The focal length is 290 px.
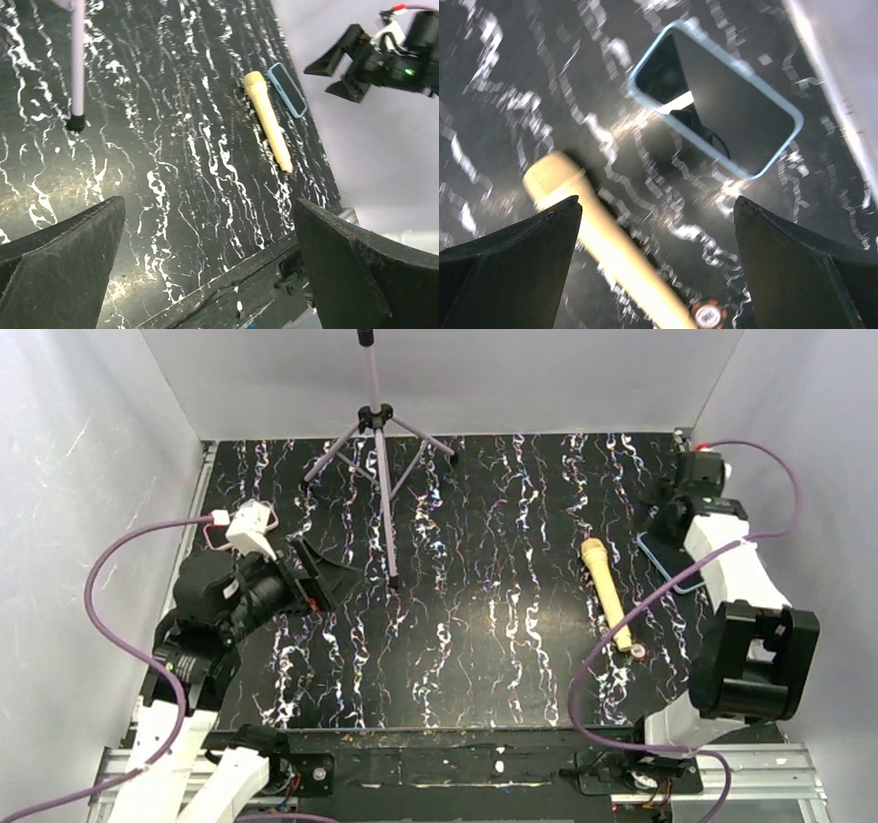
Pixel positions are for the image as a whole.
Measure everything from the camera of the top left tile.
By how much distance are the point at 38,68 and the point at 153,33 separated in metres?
0.226

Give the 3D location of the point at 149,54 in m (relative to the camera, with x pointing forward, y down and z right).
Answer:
(0.514, -0.198, -0.125)

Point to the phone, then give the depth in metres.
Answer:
(287,88), 0.779 metres

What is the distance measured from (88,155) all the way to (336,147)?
683 mm

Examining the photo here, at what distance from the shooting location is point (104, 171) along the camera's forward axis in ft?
1.323

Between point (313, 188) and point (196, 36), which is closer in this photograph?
point (196, 36)

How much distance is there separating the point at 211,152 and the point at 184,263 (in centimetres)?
21.0

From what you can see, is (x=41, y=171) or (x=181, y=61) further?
(x=181, y=61)

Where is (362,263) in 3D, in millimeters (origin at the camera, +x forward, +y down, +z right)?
(85, 29, 42)

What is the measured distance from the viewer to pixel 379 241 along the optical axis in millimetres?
90

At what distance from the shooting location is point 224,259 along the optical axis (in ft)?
1.643

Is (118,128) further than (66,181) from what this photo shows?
Yes

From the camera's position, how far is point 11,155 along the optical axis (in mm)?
334

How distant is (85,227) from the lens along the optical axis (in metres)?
0.102

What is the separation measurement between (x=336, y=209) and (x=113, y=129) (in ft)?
2.094

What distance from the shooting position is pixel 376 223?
81.2 cm

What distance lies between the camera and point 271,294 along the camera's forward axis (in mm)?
552

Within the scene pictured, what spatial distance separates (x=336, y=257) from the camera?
101 millimetres
